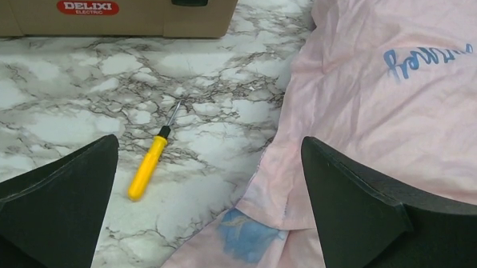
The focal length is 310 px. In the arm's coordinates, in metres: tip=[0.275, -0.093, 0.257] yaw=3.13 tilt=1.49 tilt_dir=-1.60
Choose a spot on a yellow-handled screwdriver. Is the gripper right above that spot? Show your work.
Yellow-handled screwdriver: pixel (150, 162)
Spot straight below the gripper: (175, 246)
Error right in the picture: about -0.038 m
Error up in the picture: about 0.089 m
Picture right, in the arm's axes = (cos(yaw), sin(yaw)) = (cos(3.13), sin(3.13)) = (-1.000, 0.012)
Picture up, in the arm's axes = (-sin(yaw), cos(yaw)) = (-0.012, -1.000)
Move = error right * picture right + error up * picture up = -0.038 * (-1.000, 0.012) + 0.089 * (-0.012, -1.000) = (0.037, -0.089) m
New position = tip + move = (0.275, -0.093) + (0.037, -0.089) = (0.312, -0.182) m
Distance to move = sqrt(0.037^2 + (-0.089)^2) = 0.096 m
Lined up (within 0.02 m)? 0.096 >= 0.02, so no
